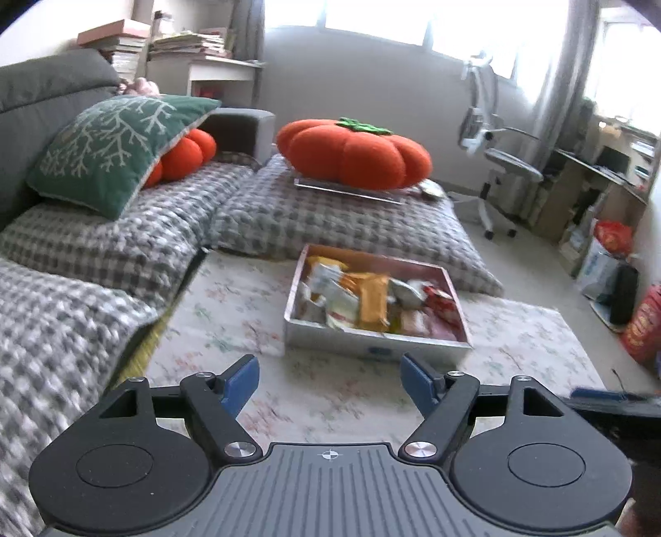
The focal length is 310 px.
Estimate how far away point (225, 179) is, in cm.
68.8
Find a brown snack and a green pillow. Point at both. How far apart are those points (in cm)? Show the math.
Brown snack: pixel (372, 317), depth ≈ 39.6 cm
Green pillow: pixel (99, 161), depth ≈ 42.4 cm
Gap in the image plane ≈ 56.3 cm
Depth gap = 42.4 − 39.6 = 2.8 cm
Total distance = √(gap in the image plane² + depth gap²) = √(56.3² + 2.8²) = 56.4 cm
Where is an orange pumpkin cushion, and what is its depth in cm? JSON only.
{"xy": [354, 153], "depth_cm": 58.0}
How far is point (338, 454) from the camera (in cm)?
5.9
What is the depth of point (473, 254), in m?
0.602
